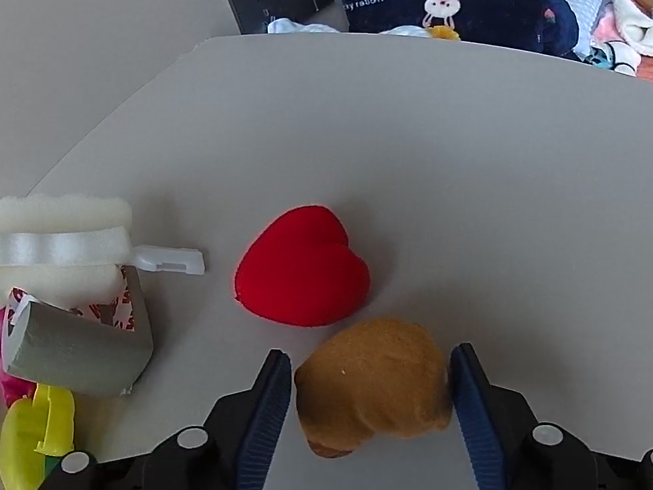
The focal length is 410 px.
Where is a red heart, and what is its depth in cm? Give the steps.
Pixel: (301, 267)
Edges: (245, 308), (349, 244)
Size in the image = √((349 - 245)² + (308 - 244)²) = 122 px
True size ≈ 4.3 cm
Depth = focal length × true size / size in the image = 410 × 4.3 / 122 = 14.5 cm
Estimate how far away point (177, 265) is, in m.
0.164
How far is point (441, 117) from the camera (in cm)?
20.7
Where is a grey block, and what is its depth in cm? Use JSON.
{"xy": [80, 354], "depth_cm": 10.9}
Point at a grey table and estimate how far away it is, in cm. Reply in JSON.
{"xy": [435, 139], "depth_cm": 19.7}
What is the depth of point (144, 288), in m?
0.175
